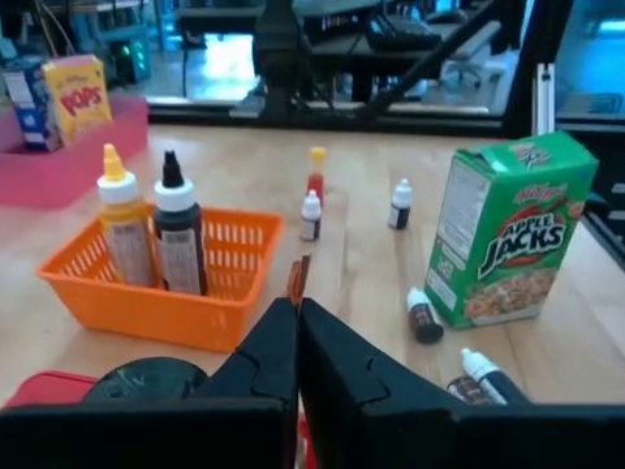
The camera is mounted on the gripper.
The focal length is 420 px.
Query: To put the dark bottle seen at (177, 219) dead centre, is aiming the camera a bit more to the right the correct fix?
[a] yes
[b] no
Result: [b] no
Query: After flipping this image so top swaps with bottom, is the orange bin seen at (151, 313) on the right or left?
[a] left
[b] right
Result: [a] left
